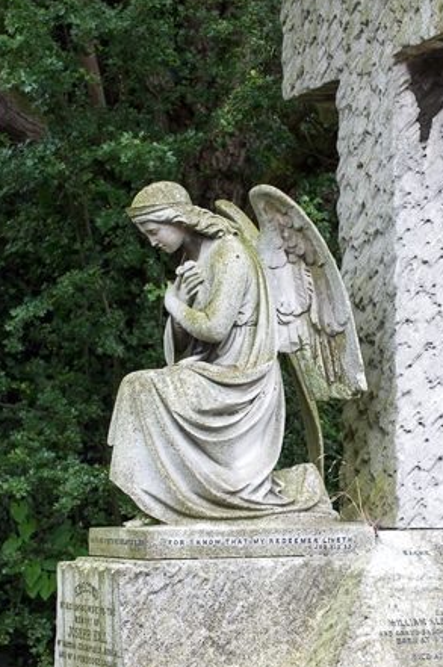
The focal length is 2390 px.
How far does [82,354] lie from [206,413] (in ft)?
22.2

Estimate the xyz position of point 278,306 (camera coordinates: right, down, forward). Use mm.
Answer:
(279, -132, 11579)

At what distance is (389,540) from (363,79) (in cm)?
260

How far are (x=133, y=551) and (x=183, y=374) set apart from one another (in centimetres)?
89

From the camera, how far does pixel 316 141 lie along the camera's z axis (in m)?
17.2

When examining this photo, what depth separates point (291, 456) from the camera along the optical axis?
1635cm

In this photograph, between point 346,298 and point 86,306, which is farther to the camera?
point 86,306

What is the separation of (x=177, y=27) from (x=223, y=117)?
2.23 metres

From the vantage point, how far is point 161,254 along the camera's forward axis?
54.9ft

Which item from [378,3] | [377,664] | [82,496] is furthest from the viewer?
[82,496]

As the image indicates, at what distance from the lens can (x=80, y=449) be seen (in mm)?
16424

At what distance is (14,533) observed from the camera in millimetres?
16580

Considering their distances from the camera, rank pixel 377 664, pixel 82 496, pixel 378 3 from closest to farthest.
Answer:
pixel 377 664, pixel 378 3, pixel 82 496

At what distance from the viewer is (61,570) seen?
1117cm

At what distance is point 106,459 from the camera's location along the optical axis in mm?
17073

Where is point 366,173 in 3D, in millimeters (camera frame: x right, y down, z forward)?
(728, -803, 11956)

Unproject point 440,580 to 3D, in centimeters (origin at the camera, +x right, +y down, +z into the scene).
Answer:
(98, 110, 1064)

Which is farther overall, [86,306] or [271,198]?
[86,306]

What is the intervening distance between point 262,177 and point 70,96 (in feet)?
4.93

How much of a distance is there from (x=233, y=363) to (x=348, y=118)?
1.86 meters

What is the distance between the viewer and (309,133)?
17.2 m

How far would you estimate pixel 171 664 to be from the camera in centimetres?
1003

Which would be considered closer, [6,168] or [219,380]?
[219,380]
